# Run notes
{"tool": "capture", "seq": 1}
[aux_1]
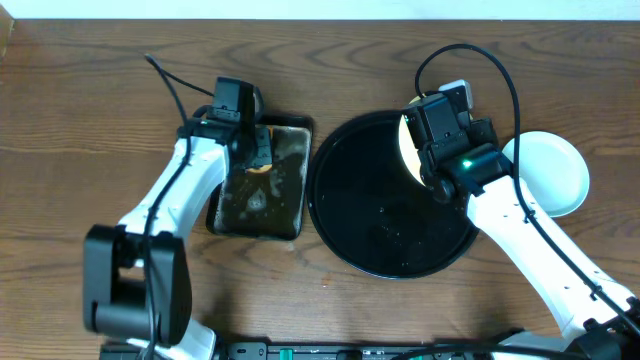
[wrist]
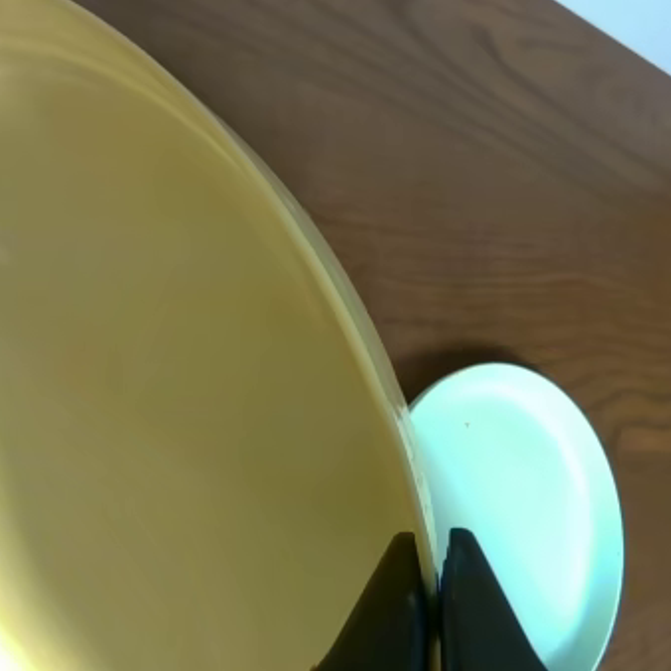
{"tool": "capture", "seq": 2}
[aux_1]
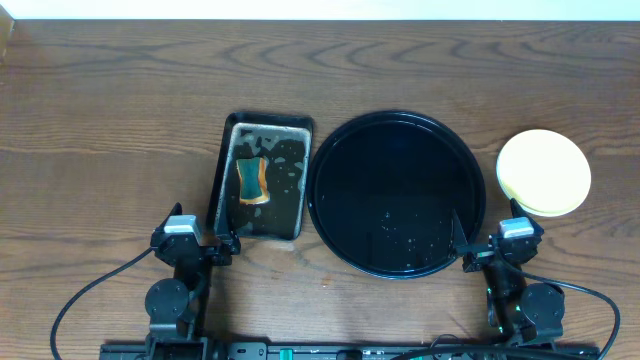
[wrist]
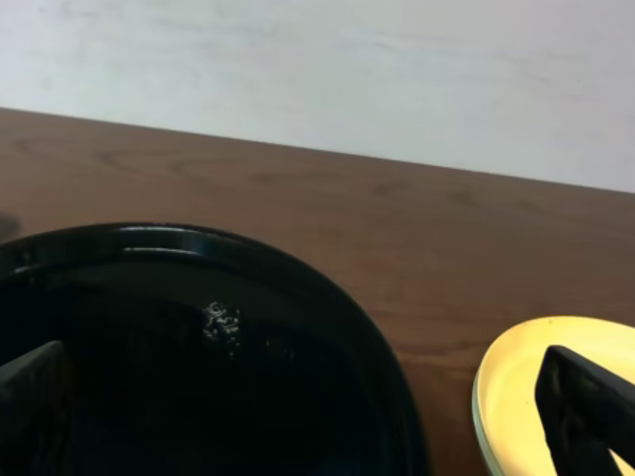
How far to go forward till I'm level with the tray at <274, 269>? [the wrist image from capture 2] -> 24.9 cm
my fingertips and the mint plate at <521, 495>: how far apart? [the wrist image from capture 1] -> 28.9 cm
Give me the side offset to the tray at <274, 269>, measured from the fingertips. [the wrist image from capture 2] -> 2.2 cm to the left
